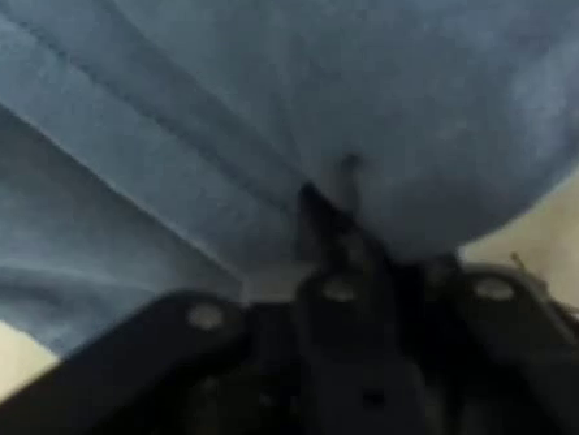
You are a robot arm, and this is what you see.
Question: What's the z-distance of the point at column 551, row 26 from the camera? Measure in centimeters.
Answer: I'd estimate 15.1 centimeters.

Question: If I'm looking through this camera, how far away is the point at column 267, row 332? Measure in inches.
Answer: The point at column 267, row 332 sits about 5.1 inches away.

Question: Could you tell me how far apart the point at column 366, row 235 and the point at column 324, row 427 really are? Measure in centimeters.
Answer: Looks like 6.4 centimeters.

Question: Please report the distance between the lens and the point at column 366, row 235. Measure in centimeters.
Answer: Close to 15.7 centimeters.

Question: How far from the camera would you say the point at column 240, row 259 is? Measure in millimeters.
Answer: That's 172 millimeters.

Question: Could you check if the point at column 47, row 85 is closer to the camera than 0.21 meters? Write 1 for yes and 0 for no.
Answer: 1

